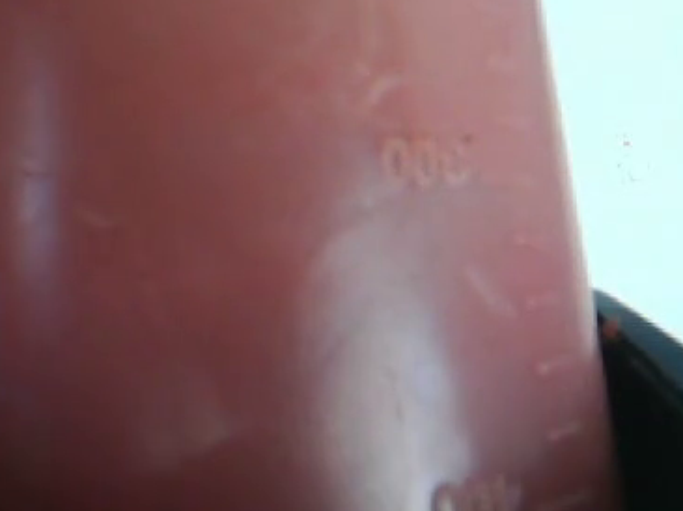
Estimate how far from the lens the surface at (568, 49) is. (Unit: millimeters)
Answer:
334
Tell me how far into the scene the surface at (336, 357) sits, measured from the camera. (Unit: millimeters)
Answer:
76
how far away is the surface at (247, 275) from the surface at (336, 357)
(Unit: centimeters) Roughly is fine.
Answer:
1
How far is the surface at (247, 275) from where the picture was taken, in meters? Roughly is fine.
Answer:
0.07
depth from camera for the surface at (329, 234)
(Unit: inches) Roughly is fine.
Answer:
3
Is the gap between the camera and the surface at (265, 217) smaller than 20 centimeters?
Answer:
Yes.
